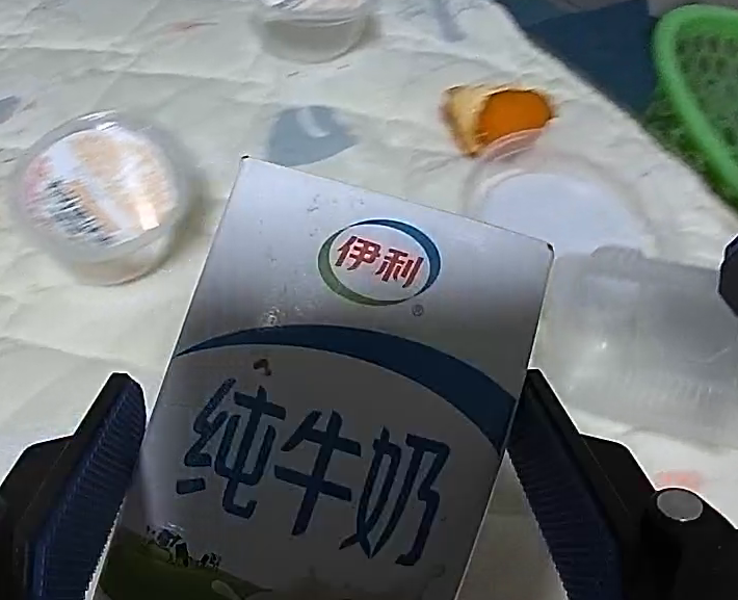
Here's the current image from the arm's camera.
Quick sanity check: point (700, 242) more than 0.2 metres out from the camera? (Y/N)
Y
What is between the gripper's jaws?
A white and blue carton with Chinese writing on it is between the jaws.
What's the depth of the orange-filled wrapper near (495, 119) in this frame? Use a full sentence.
Looking through the camera, the orange-filled wrapper near (495, 119) is about 0.271 metres away.
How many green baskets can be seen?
There is one green basket, partly in view at the upper right.
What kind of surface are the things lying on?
They are on a pale, quilted fabric surface with a few coloured patches.
